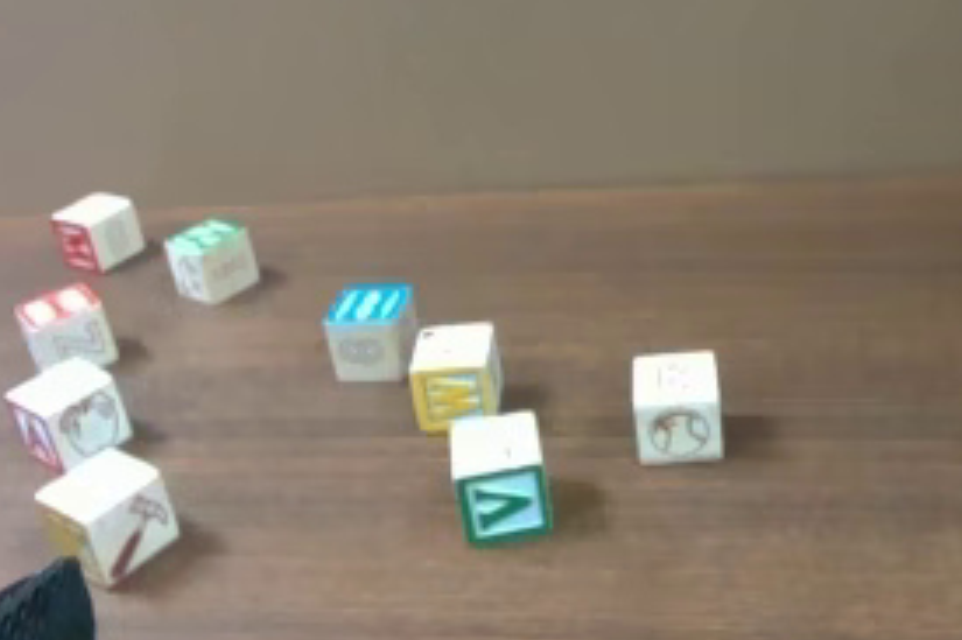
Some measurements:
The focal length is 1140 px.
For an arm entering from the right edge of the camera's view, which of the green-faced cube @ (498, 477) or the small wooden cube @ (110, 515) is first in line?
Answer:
the green-faced cube
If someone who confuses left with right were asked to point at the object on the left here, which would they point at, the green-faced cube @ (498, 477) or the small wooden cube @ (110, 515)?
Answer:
the green-faced cube
